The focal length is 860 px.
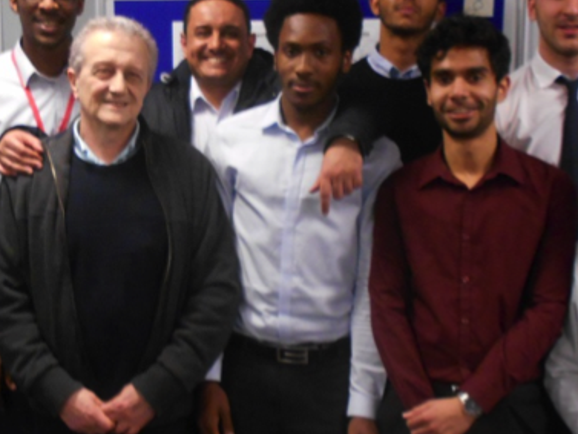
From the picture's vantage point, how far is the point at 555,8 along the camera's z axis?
2027 mm

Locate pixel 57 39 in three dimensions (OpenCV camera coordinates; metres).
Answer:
(-0.59, -0.45, 2.17)

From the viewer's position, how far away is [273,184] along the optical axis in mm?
1919

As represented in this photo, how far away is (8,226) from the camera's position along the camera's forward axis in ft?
5.93

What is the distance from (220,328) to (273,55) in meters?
0.77

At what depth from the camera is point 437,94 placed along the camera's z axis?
1.79 meters

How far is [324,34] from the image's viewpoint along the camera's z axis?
1.87 meters

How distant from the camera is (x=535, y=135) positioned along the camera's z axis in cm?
209

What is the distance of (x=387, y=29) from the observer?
227 centimetres

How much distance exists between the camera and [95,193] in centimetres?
181

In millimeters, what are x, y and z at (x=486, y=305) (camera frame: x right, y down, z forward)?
(405, 183, 1788)

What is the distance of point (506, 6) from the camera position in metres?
2.57

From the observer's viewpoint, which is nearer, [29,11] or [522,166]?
[522,166]

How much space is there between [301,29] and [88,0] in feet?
12.4

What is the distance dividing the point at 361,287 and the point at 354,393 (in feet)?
0.76

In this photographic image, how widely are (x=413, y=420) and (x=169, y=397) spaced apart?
1.66ft

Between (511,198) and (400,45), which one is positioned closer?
(511,198)

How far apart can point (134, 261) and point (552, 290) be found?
2.85 ft

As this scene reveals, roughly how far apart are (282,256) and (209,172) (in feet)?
0.82

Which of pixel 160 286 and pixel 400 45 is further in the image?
pixel 400 45

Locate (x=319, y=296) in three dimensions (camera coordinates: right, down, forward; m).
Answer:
(0.07, 0.18, 1.90)
